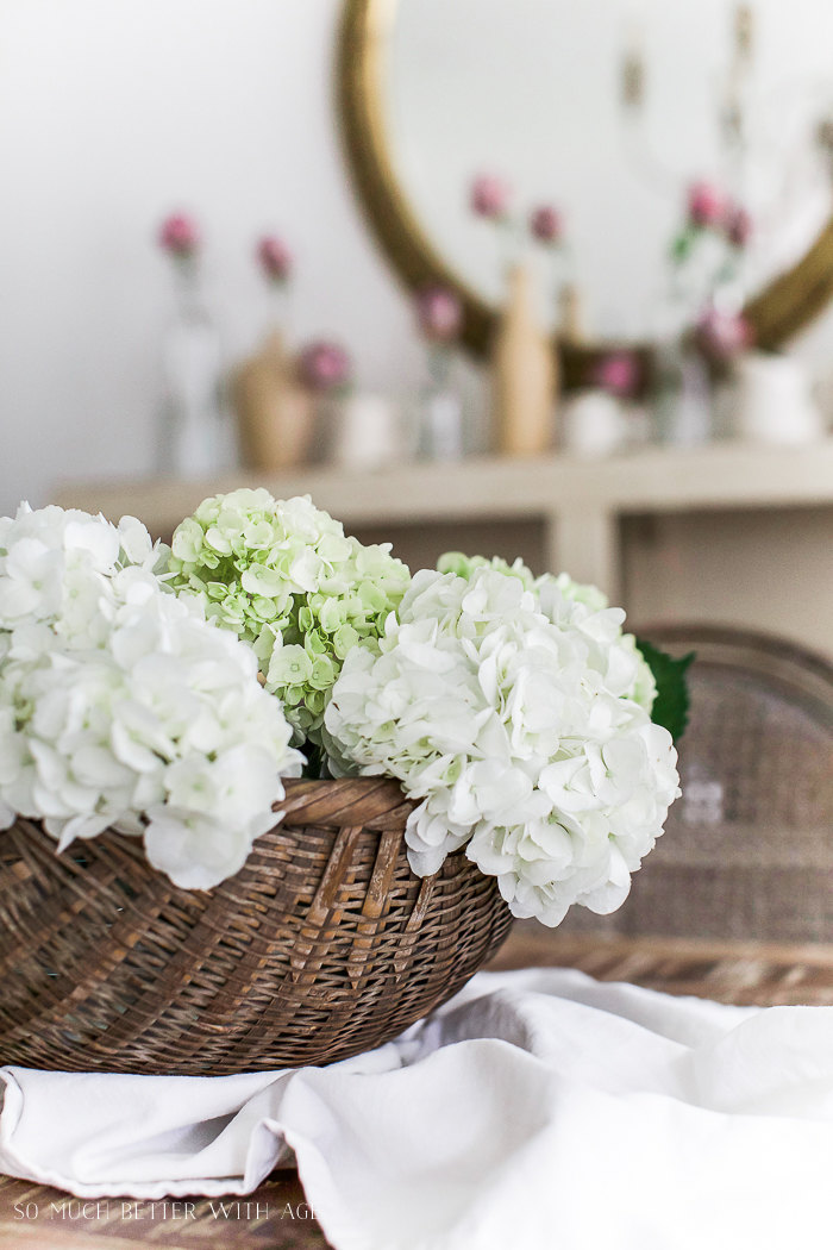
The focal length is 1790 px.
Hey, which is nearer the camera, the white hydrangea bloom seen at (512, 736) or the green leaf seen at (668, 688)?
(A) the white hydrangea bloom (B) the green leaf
A
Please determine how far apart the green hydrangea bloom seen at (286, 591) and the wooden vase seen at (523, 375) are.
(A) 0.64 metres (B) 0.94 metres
B
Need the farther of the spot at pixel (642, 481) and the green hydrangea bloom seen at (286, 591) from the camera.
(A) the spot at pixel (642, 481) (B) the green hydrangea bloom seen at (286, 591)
A
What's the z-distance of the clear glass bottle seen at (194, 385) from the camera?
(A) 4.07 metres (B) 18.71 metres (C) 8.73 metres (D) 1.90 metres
D
